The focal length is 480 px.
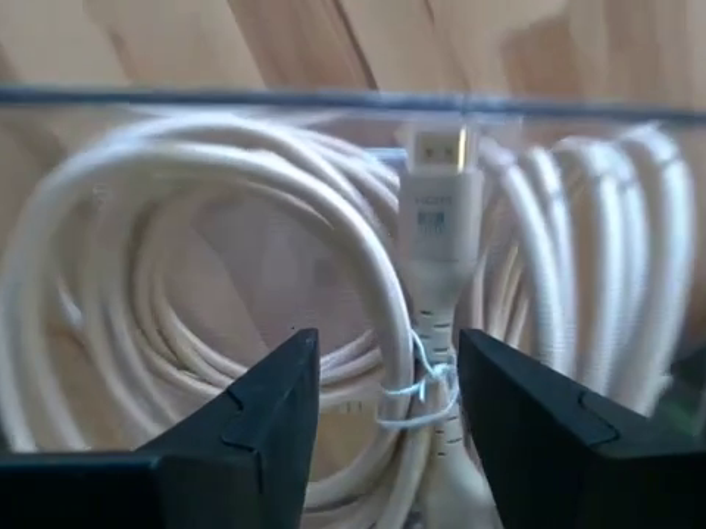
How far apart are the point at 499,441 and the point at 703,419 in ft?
0.778

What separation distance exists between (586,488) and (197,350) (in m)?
0.184

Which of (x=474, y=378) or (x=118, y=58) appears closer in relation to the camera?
(x=474, y=378)

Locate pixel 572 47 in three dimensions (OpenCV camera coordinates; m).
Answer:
(0.098, -0.097, 0.211)

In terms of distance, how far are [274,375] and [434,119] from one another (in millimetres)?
164

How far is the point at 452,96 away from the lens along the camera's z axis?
211mm

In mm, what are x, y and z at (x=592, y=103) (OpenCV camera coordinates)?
(111, -75, 220)

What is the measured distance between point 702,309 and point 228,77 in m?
0.276

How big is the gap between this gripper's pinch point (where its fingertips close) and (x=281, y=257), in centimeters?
11.4

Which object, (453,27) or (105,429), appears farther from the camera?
(105,429)

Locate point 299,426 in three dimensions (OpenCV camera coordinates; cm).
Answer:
(-0.9, 2.8, 8.1)

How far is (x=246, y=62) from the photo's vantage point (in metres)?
0.199

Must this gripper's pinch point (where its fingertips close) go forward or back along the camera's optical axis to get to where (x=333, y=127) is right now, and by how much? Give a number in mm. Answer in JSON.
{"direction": "forward", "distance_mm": 99}

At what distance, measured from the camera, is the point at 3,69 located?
189mm

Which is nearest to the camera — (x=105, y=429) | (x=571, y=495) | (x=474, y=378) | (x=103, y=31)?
(x=571, y=495)

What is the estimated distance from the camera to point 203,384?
0.211 m

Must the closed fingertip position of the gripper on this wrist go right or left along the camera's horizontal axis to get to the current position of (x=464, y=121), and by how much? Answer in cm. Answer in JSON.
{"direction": "right", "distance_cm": 4.0}

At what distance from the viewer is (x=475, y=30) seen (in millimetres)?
205

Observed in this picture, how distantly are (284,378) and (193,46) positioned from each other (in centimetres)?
16.8

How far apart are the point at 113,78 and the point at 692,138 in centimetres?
26.8

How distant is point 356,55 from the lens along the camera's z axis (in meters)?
0.203

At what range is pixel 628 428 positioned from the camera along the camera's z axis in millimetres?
62

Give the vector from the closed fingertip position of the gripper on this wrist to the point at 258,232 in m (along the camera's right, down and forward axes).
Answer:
(-0.052, -0.033, 0.101)

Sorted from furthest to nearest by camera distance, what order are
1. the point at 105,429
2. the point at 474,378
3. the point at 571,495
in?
the point at 105,429
the point at 474,378
the point at 571,495

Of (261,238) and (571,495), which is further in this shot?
(261,238)

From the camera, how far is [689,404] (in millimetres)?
254

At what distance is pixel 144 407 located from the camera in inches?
8.30
